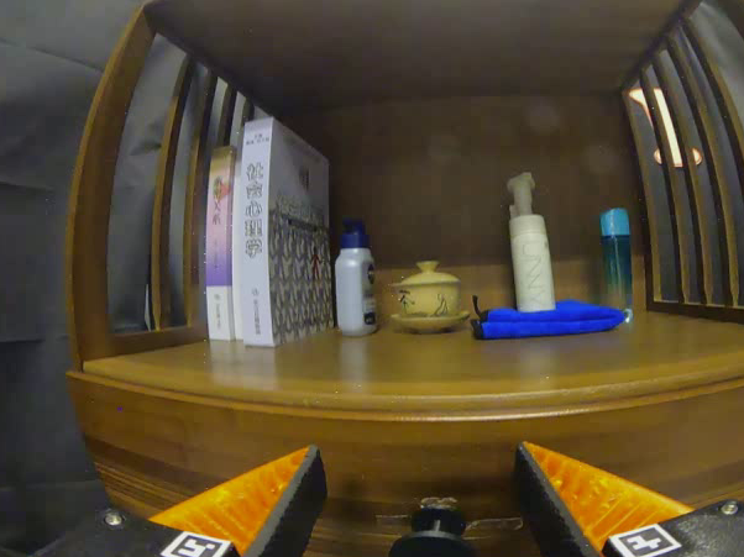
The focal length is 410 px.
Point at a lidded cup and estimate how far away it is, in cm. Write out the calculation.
Location: (429, 295)
Edge pixels: (393, 297), (461, 297)
Span in pixels = 461 - 393 = 68 px
Actual span ≈ 7.0 cm
Distance from the camera = focal length · actual span / span in pixels = 410 · 7.0 / 68 = 42.2 cm
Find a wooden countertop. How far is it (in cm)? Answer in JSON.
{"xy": [477, 363], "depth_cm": 24.9}
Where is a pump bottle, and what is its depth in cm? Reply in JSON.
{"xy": [529, 246], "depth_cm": 42.9}
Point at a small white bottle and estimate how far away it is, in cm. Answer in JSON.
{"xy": [355, 279], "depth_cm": 40.9}
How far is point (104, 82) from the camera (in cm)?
21.9
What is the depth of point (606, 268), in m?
0.422
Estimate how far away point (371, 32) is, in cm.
35.4
